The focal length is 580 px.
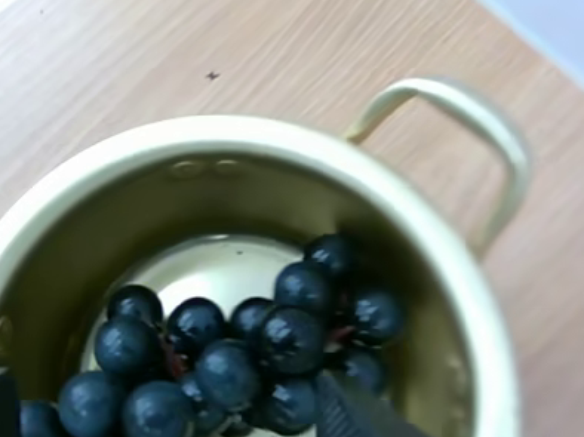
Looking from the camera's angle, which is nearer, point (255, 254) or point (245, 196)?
point (245, 196)

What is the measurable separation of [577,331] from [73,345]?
0.660 ft

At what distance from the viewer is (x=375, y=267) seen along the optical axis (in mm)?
192

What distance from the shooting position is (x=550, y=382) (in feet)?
0.77

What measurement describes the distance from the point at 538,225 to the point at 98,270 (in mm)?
182

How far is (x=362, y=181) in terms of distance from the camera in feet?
0.58

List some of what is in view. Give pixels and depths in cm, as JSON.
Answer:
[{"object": "open gold pot", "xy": [466, 368], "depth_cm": 16.5}]

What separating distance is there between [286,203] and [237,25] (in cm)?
11.2

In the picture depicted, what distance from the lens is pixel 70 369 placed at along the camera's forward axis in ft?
0.71

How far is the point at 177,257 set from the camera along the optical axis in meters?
0.24

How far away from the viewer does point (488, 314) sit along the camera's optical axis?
16.4 cm

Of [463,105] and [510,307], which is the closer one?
[463,105]

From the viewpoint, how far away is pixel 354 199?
0.18 m

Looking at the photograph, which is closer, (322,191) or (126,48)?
(322,191)

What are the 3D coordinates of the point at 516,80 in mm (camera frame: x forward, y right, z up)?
(270, 100, 61)

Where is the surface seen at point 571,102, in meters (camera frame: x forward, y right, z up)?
(0.268, 0.122, 0.051)

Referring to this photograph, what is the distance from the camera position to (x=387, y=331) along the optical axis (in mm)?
183

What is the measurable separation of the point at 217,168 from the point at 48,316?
82 mm
